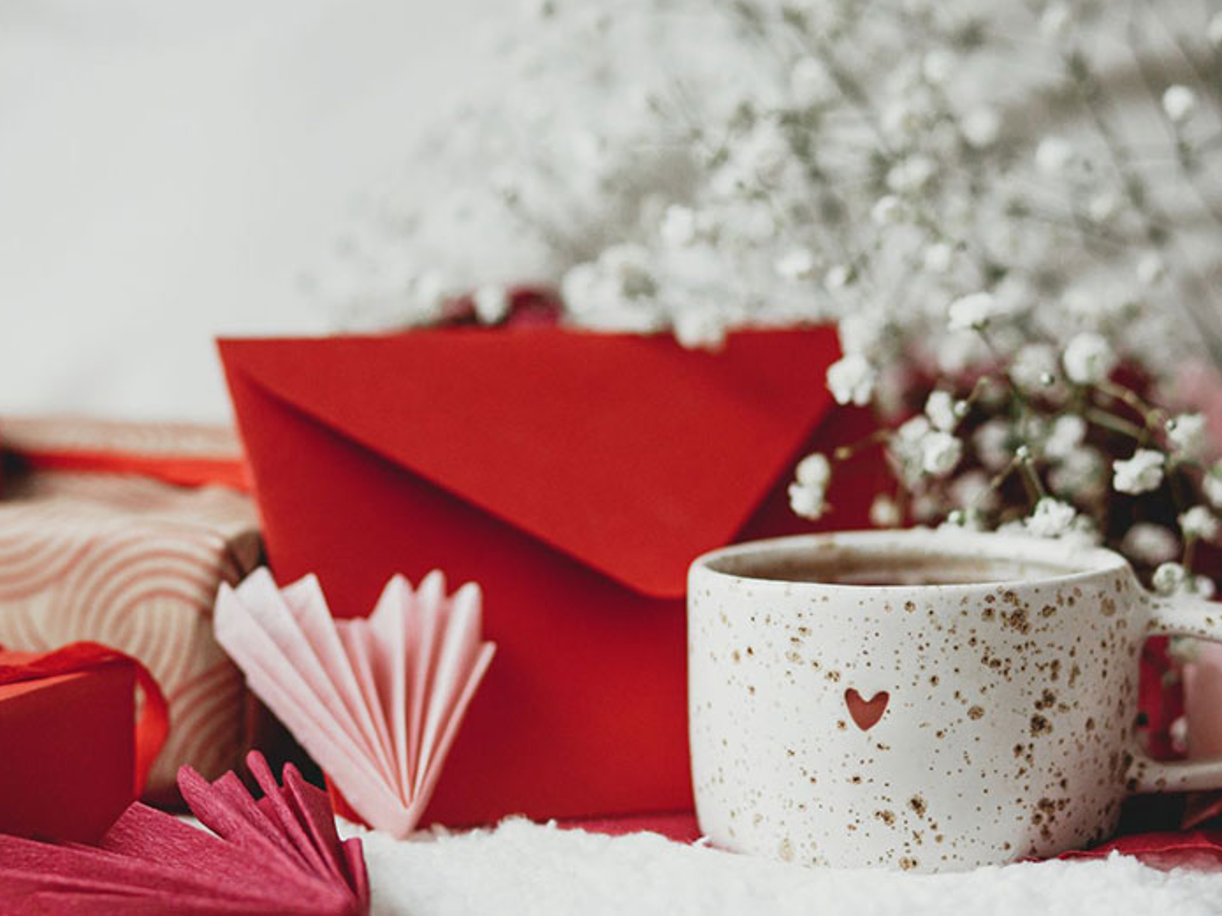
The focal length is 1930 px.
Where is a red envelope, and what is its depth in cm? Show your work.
Position in the image: (540, 519)
Endpoints: (245, 435), (857, 524)
Size in pixels = √((857 - 245)² + (524 - 435)²) = 618 px
True size ≈ 14.8 cm
Depth = focal length · true size / size in pixels = 1930 · 14.8 / 618 = 46.2 cm
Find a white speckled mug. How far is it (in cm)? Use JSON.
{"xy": [941, 695], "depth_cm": 39.3}
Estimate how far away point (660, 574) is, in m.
0.454
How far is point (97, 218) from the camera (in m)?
0.697
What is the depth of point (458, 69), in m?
0.680
